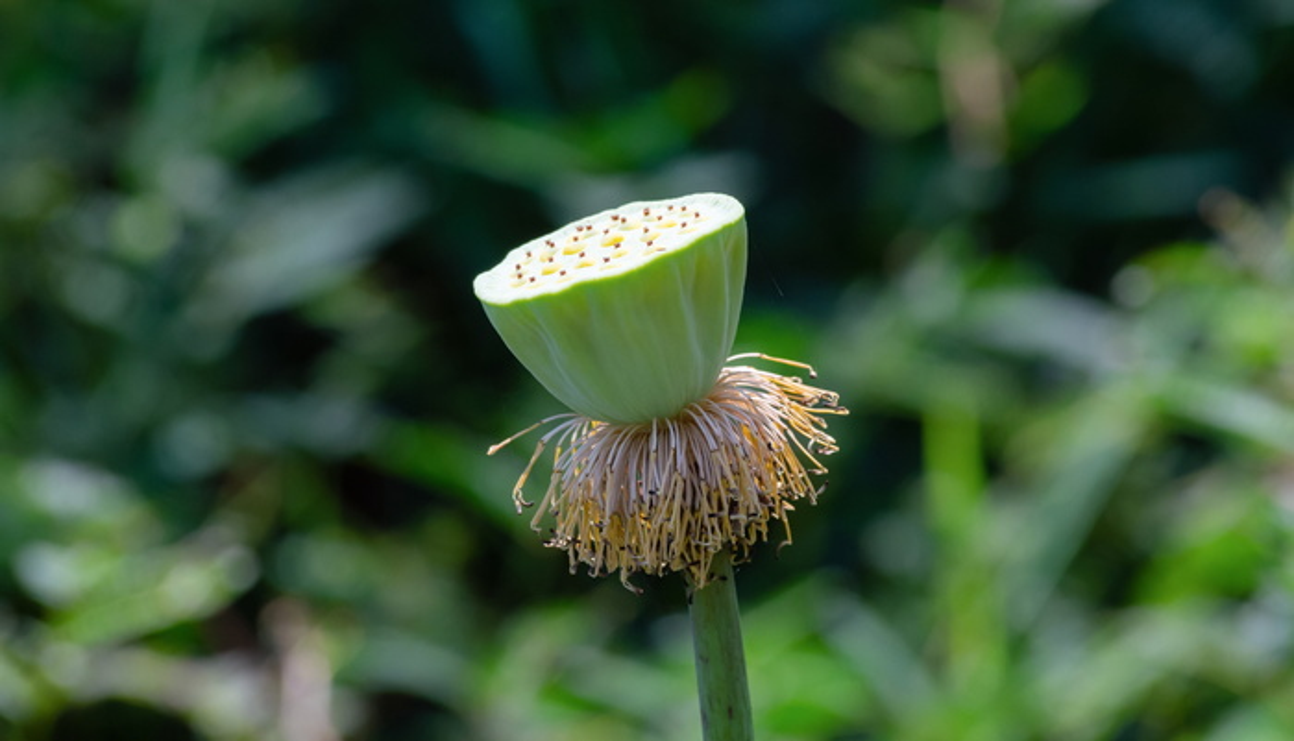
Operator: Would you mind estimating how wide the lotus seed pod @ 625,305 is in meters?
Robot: 0.047
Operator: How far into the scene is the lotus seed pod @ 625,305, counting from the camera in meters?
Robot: 0.363
